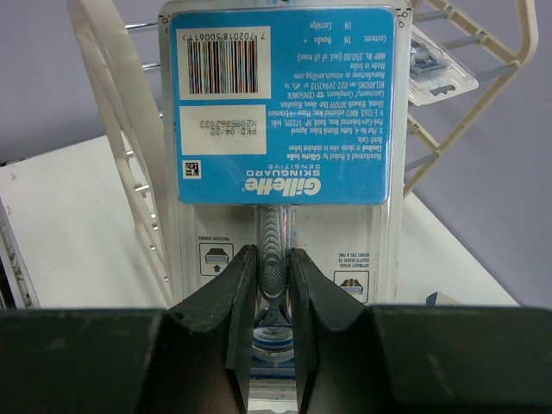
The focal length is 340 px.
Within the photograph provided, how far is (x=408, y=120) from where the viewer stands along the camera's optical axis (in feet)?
1.84

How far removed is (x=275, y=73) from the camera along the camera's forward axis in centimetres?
11.9

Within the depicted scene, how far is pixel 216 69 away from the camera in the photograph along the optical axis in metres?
0.12

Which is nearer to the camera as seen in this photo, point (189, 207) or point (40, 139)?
point (189, 207)

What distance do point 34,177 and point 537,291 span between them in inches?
36.05

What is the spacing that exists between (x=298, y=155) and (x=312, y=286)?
0.167 feet

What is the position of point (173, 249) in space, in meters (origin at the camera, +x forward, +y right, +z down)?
(0.150, -0.044, 0.019)

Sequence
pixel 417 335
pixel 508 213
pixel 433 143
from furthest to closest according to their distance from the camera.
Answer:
pixel 508 213
pixel 433 143
pixel 417 335

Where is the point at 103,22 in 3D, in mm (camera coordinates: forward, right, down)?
(189, -96, -103)

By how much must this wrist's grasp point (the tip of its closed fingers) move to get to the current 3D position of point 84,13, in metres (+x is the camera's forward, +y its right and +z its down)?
(0.045, -0.107, -0.130)

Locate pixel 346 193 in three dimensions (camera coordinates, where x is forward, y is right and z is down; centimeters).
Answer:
(12.6, 2.7, -0.5)

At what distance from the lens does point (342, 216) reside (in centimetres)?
14.6

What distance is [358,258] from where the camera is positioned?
0.15 m

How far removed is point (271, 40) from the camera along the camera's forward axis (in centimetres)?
11.7

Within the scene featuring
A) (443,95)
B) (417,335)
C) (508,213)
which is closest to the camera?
(417,335)

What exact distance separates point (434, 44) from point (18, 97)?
24.87 inches

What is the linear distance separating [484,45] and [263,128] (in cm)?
43.2

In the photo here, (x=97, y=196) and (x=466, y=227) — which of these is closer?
(x=97, y=196)

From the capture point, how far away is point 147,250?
541 mm

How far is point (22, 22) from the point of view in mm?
486

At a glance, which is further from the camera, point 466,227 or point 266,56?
point 466,227

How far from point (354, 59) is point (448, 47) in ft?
1.16

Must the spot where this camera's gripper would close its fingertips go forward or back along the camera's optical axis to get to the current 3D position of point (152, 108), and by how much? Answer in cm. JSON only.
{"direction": "forward", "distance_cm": 4.7}

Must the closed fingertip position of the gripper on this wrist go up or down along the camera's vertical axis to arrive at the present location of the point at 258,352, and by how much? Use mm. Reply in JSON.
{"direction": "down", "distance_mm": 43}

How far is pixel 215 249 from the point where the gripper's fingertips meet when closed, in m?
0.02

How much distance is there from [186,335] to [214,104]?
0.10 m

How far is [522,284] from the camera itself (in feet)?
2.03
